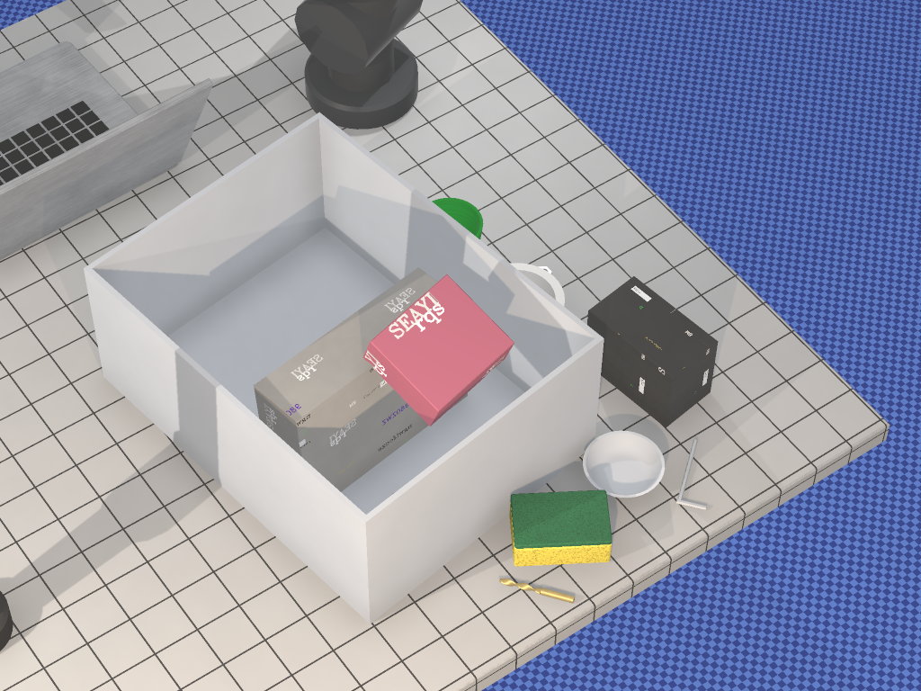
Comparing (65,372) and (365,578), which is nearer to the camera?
(365,578)

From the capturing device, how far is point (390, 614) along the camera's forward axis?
2.178m

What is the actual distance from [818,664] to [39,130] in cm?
119.5

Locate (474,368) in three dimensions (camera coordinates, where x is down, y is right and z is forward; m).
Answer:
(0.021, 0.013, 2.144)

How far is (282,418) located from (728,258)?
1.361m

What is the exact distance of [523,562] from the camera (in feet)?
7.234

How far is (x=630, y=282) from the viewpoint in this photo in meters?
2.321

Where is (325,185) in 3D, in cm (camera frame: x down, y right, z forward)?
(-16.6, -14.1, 241.5)

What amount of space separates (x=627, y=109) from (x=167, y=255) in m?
1.409

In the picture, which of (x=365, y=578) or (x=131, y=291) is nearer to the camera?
(x=365, y=578)

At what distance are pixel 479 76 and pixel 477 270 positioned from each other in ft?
1.369

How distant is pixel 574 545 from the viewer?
7.175 ft

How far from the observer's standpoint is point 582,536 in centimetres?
218.8

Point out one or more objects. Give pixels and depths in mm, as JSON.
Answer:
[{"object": "hex key", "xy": [685, 479], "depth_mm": 2271}]

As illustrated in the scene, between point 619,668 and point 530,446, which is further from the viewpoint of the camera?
point 619,668

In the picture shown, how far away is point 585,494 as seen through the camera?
2218 millimetres

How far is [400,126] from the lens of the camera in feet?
8.420

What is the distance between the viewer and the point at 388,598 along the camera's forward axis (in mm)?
2167
